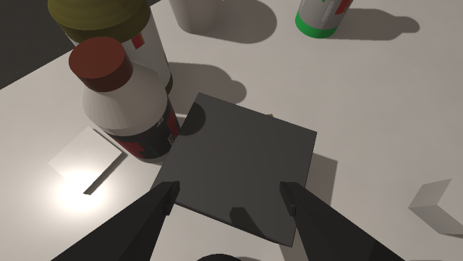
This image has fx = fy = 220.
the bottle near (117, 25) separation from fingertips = 13 centimeters.
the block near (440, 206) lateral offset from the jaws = Right 18 centimeters.
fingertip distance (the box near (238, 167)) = 6 centimeters.
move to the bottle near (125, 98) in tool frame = Left 6 centimeters / up 4 centimeters / forward 4 centimeters.
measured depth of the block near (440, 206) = 19 centimeters.
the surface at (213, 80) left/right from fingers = Left 2 centimeters.
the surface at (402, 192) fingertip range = 21 centimeters.
